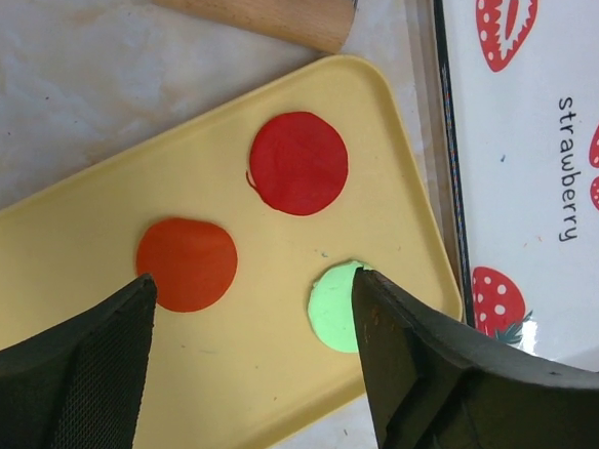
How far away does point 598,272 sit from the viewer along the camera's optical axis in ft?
1.22

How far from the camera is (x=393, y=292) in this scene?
0.419ft

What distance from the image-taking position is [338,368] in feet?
1.04

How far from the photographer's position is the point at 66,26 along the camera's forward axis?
0.22 metres

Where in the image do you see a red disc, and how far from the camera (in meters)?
(296, 163), 0.272 meters

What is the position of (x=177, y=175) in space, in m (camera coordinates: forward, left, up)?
(0.256, 0.072, 0.029)

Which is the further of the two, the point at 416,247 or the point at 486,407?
the point at 416,247

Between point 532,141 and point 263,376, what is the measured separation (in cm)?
25.0

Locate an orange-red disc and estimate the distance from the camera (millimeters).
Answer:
(186,264), 267 millimeters

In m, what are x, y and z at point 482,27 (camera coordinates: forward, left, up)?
(0.294, -0.117, 0.127)

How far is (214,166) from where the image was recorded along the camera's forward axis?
0.26m

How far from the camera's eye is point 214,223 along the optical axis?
0.883ft

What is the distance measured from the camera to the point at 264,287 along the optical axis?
0.29 meters

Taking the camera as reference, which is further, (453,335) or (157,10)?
(157,10)

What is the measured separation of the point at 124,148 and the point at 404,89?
0.18 meters

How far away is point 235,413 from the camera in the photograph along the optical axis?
302 mm

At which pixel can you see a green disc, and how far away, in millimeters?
(336, 307), 304 millimeters

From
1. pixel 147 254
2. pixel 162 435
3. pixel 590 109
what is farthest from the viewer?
pixel 590 109

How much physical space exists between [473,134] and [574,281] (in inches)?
6.16

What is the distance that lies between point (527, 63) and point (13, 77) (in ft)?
1.04
